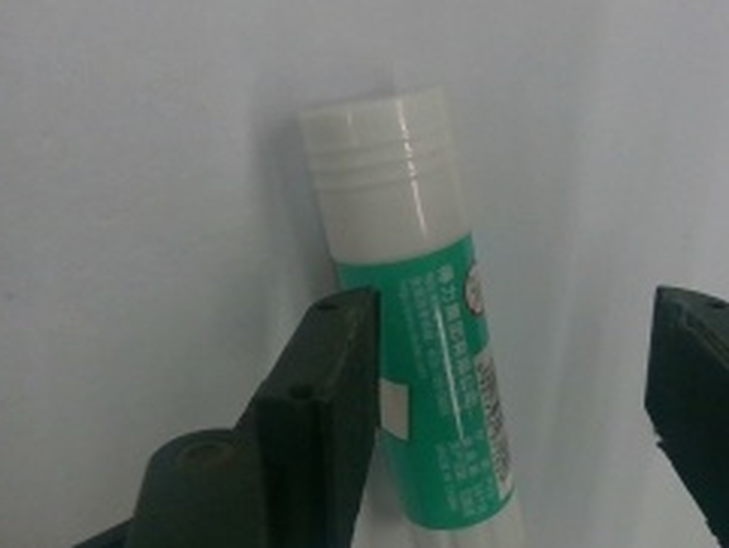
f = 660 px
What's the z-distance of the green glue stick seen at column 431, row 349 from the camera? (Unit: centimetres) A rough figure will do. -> Roughly 11 centimeters.
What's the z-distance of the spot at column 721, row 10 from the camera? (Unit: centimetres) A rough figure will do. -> Roughly 14 centimeters.
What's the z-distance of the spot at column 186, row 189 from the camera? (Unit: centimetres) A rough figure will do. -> Roughly 12 centimeters.
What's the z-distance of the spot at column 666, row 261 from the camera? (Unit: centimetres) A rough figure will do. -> Roughly 16 centimeters.
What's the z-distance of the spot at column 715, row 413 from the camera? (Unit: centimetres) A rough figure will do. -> Roughly 7 centimeters.
